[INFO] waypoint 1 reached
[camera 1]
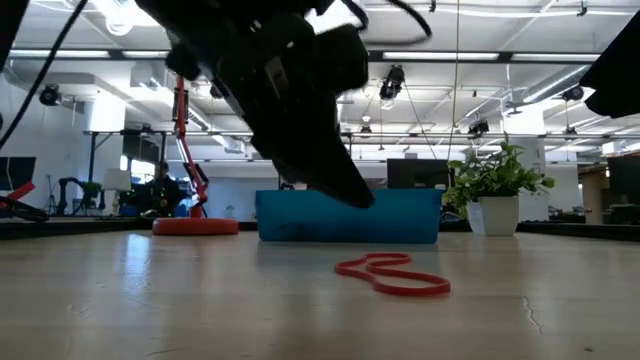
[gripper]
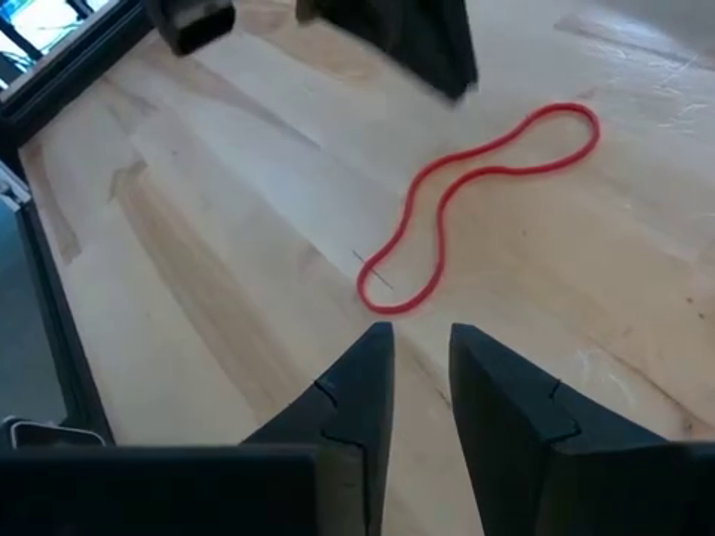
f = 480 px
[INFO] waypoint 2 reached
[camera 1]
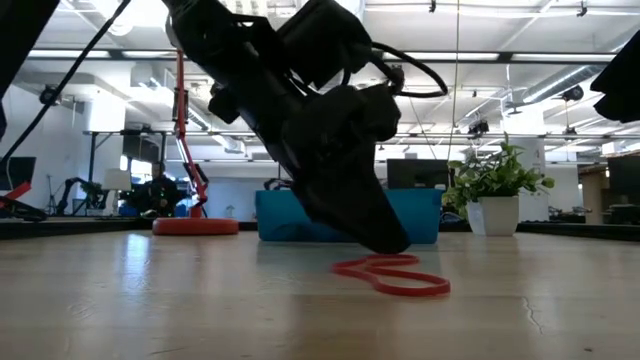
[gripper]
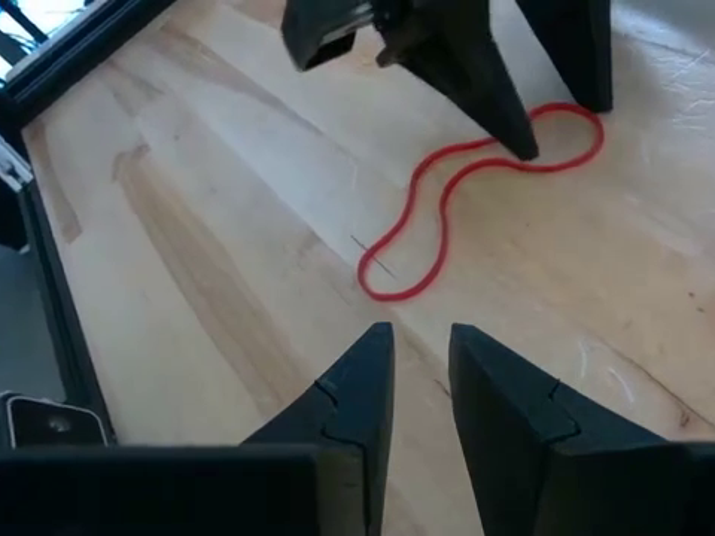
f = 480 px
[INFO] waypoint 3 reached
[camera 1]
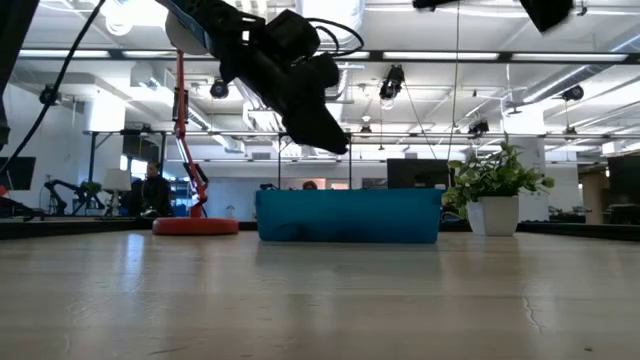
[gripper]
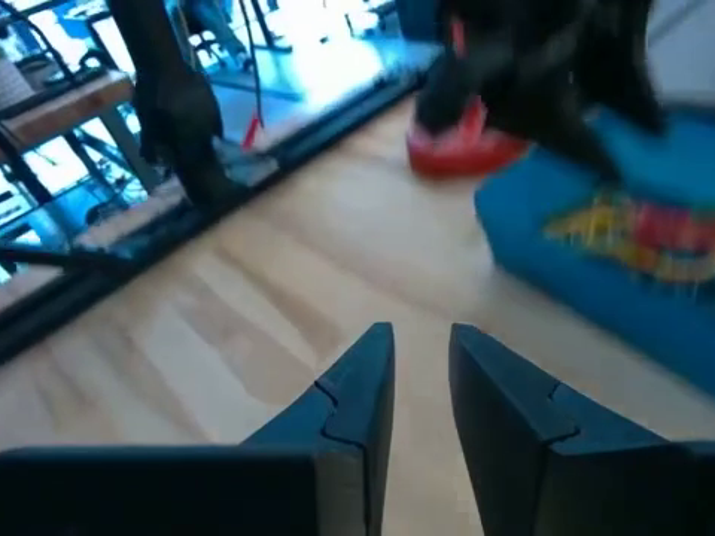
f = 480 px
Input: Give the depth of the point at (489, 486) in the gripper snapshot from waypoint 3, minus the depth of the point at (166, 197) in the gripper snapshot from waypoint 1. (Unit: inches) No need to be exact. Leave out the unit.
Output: -10
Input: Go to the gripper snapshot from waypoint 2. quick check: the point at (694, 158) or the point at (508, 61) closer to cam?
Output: point at (694, 158)
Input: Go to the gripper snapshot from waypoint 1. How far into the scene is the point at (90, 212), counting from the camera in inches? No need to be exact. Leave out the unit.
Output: 15
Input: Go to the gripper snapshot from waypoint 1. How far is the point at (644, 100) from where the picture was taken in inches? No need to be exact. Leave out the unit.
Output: 8
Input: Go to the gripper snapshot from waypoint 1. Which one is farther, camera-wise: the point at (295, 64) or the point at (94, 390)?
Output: point at (295, 64)
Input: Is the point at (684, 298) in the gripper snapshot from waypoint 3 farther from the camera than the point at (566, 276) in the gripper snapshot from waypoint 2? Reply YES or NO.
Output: YES
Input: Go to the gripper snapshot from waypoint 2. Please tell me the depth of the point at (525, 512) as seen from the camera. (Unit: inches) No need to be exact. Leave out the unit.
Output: 3
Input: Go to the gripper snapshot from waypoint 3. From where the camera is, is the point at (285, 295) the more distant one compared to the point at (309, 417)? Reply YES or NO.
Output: YES
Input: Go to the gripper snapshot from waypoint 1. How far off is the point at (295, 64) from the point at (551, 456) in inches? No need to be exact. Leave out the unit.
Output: 14
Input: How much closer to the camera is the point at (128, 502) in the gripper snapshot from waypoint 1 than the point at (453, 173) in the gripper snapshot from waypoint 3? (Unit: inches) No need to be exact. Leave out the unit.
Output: 19
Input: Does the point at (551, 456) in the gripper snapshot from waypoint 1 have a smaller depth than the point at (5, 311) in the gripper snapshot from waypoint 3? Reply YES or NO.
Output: YES
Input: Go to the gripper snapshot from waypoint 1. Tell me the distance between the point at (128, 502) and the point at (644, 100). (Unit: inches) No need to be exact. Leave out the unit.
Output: 10
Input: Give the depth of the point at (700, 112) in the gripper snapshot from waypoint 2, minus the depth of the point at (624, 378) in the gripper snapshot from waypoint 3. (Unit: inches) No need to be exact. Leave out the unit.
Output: -4
